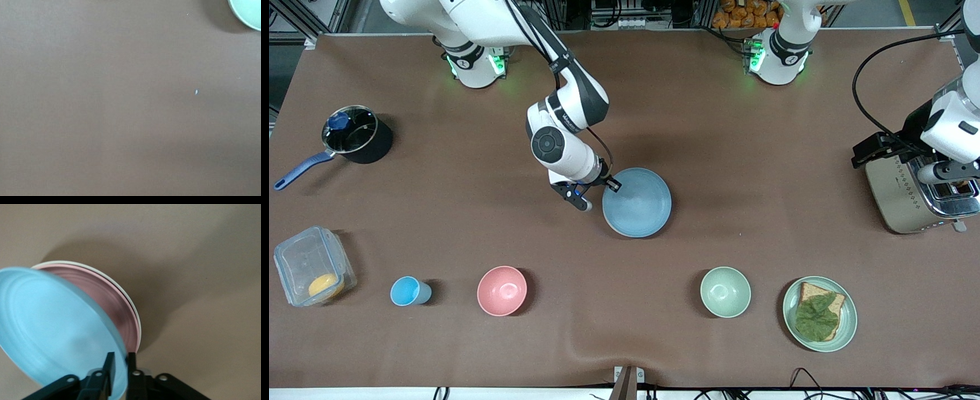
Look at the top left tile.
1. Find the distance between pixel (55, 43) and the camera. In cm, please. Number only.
55.1
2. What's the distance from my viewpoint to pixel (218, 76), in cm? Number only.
56.9
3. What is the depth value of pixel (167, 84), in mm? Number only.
567
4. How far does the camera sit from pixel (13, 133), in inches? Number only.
22.4
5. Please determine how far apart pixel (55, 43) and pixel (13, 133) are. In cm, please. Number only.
16.7
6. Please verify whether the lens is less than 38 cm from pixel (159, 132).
no
